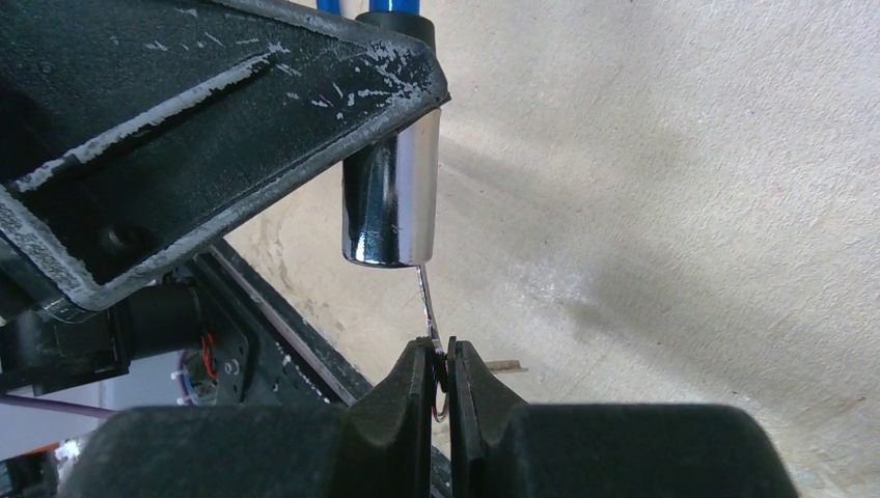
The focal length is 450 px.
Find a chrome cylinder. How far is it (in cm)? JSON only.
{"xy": [389, 171], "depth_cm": 10.5}
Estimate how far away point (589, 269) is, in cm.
18.1
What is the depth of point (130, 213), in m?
0.089
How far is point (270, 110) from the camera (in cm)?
9.1
